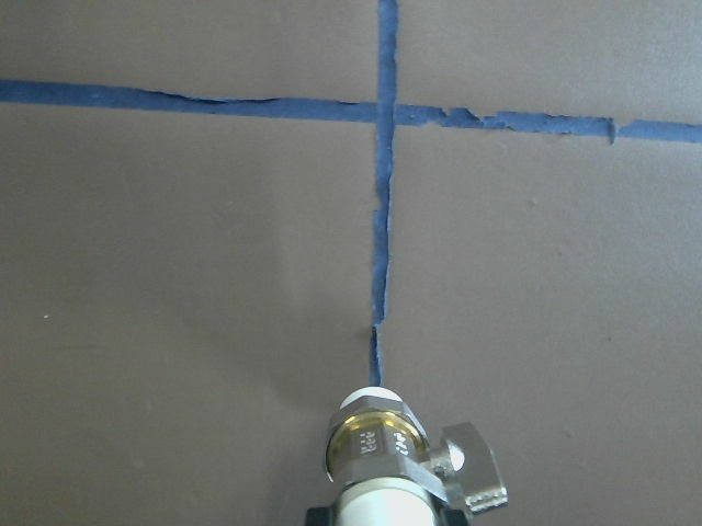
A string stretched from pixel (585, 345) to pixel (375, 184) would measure 146 mm.
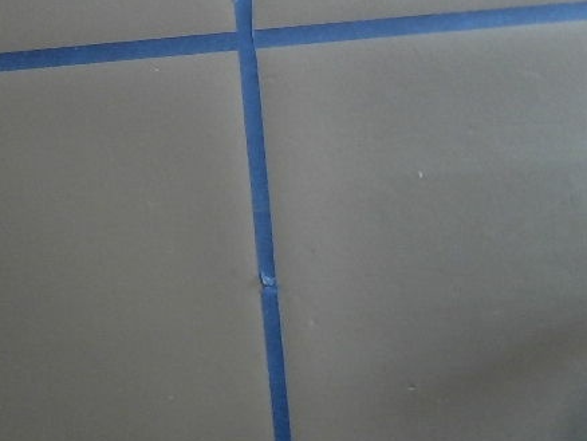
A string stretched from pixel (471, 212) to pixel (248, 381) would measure 158 mm.
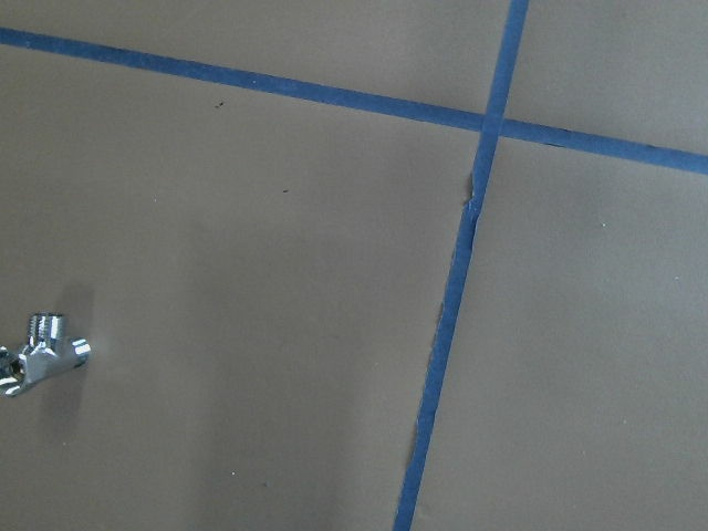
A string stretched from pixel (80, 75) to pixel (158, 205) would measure 94 mm.
